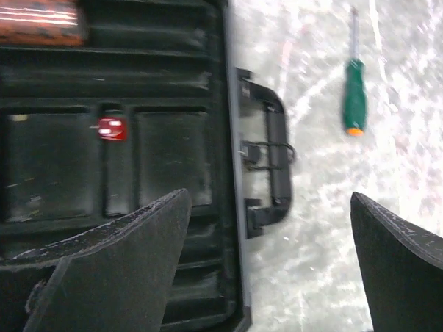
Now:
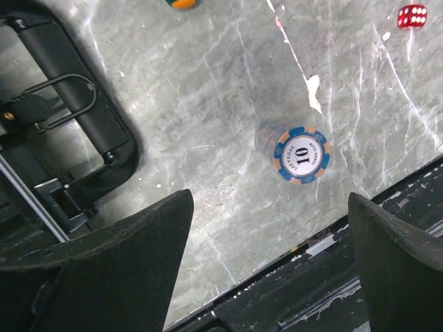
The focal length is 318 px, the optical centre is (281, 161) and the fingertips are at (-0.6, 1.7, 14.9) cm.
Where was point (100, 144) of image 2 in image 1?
[276, 192]
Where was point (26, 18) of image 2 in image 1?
[275, 107]
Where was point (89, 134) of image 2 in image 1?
[272, 183]
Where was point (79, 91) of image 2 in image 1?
[281, 155]
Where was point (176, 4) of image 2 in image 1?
[350, 130]
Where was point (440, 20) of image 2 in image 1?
out of view
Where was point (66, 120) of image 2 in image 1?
[265, 168]
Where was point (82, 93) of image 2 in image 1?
[282, 157]
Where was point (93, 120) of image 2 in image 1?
[279, 175]
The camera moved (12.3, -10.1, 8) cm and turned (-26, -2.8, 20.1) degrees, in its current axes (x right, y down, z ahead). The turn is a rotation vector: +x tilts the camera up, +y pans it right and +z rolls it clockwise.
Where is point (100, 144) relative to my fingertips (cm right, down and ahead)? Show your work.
Same point in image 1: (276, 192)
Lens distortion: small
Corrected for the turn = (276, 192) rotated by (26, 2.8, -20.1) degrees = (277, 43)
Disparity in x = 277 - 100 = 177 px
Pixels from centre = 277 - 281 = -4 px
Depth = (focal length * move right - pixels from centre * move ahead) / disparity = (318 * 12.3 - (-4) * 8) / 177 = (3911.4 - (-32)) / 177 = 3943.4 / 177 = 22.3 cm
Right of the camera ~ -12.9 cm
Down from the camera ~ -1.2 cm
From the fingertips = (right, down, depth) - fingertips = (-12.9, -1.2, 22.3) - (-0.6, 1.7, 14.9) = (-12.3, -2.9, 7.4) cm
Between the fingers? no
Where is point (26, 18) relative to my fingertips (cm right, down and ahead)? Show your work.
Same point in image 1: (275, 107)
Lens distortion: small
Corrected for the turn = (275, 107) rotated by (26, 2.8, -20.1) degrees = (240, -59)
Disparity in x = 240 - 26 = 214 px
Pixels from centre = 240 - 281 = -41 px
Depth = (focal length * move right - pixels from centre * move ahead) / disparity = (318 * 12.3 - (-41) * 8) / 214 = (3911.4 - (-328)) / 214 = 4239.4 / 214 = 19.8 cm
Right of the camera ~ -16.2 cm
Down from the camera ~ -9.0 cm
From the fingertips = (right, down, depth) - fingertips = (-16.2, -9.0, 19.8) - (-0.6, 1.7, 14.9) = (-15.6, -10.7, 4.9) cm
Between the fingers? no
